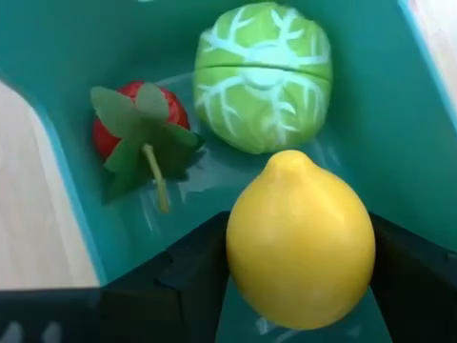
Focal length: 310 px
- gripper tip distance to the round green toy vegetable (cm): 5.3
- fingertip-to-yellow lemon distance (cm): 2.9
